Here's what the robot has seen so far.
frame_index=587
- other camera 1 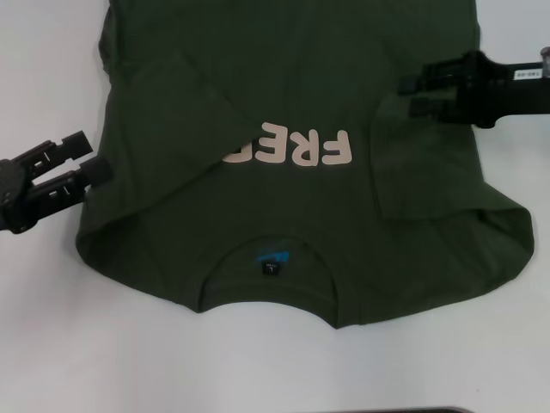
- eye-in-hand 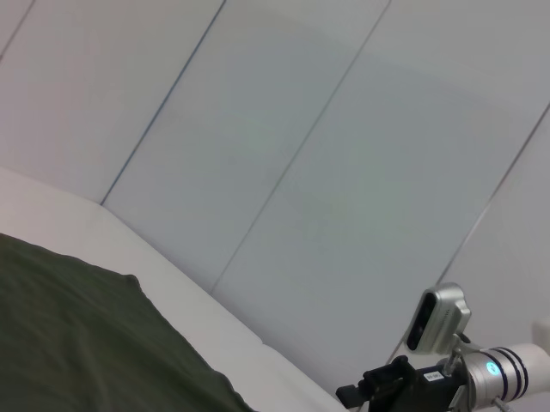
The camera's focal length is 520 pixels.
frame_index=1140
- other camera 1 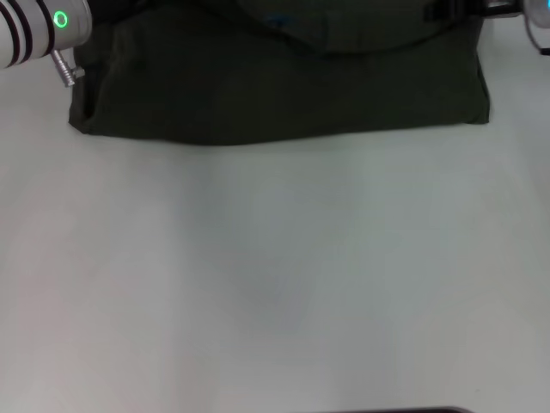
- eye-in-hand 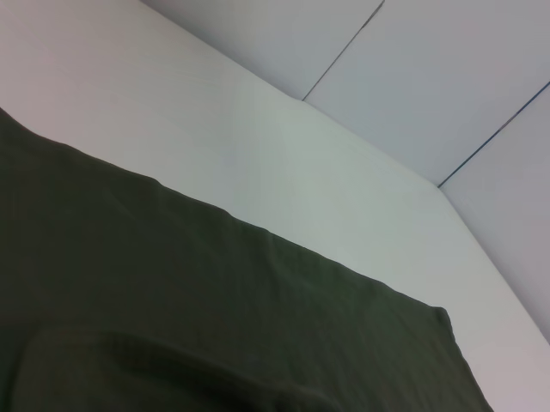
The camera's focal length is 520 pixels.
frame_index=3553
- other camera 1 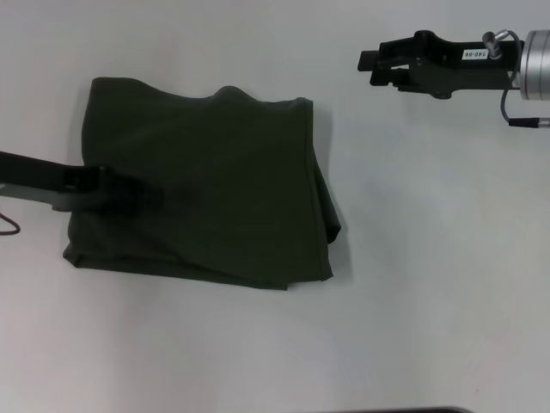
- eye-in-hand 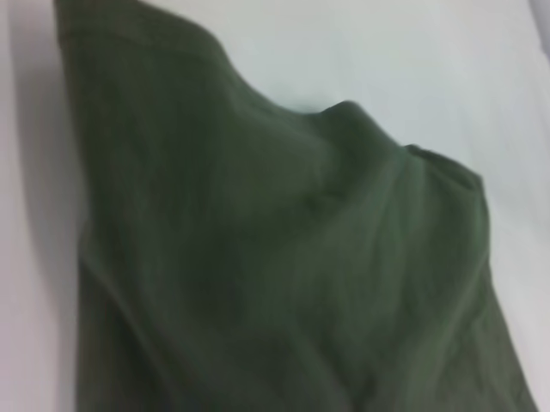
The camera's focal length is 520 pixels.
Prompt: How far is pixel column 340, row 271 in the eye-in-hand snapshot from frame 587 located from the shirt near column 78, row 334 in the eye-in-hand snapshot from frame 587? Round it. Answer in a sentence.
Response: The Euclidean distance from pixel column 340, row 271 in the eye-in-hand snapshot from frame 587 to the shirt near column 78, row 334 in the eye-in-hand snapshot from frame 587 measures 22 inches.

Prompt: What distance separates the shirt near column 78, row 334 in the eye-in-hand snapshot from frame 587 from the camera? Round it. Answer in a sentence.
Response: Relative to the camera, the shirt near column 78, row 334 in the eye-in-hand snapshot from frame 587 sits at a depth of 21 inches.

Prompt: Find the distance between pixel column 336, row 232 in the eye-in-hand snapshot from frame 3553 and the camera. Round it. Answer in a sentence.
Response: The camera sees pixel column 336, row 232 in the eye-in-hand snapshot from frame 3553 at a depth of 9 inches.

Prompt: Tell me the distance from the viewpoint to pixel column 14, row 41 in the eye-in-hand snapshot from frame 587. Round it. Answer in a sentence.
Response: The distance between the camera and pixel column 14, row 41 in the eye-in-hand snapshot from frame 587 comes out to 38 inches.

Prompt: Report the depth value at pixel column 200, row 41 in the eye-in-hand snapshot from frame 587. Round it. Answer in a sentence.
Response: Pixel column 200, row 41 in the eye-in-hand snapshot from frame 587 sits 49 inches from the camera.

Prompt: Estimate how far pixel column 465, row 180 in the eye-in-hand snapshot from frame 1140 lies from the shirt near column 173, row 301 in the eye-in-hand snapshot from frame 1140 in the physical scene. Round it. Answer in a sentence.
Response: Between the shirt near column 173, row 301 in the eye-in-hand snapshot from frame 1140 and pixel column 465, row 180 in the eye-in-hand snapshot from frame 1140, the distance is 33 inches.

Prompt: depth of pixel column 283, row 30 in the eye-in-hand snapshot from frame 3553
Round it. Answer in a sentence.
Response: The picture puts pixel column 283, row 30 in the eye-in-hand snapshot from frame 3553 at a depth of 12 inches.

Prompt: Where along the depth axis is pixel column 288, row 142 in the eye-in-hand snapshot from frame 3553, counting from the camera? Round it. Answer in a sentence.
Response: The picture puts pixel column 288, row 142 in the eye-in-hand snapshot from frame 3553 at a depth of 9 inches.

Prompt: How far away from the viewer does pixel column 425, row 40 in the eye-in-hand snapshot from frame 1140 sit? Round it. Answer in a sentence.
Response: The estimated depth of pixel column 425, row 40 in the eye-in-hand snapshot from frame 1140 from the camera is 34 inches.

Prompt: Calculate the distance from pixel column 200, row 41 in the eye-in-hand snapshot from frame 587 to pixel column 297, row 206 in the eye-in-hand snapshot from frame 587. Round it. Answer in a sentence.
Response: A straight line from pixel column 200, row 41 in the eye-in-hand snapshot from frame 587 to pixel column 297, row 206 in the eye-in-hand snapshot from frame 587 would be 19 inches long.

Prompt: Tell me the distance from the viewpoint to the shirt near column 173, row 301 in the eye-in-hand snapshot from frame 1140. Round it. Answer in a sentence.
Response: From the lens, the shirt near column 173, row 301 in the eye-in-hand snapshot from frame 1140 is about 13 inches away.

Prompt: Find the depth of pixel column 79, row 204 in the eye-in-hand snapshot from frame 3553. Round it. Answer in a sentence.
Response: Pixel column 79, row 204 in the eye-in-hand snapshot from frame 3553 lies at roughly 7 inches from the camera.

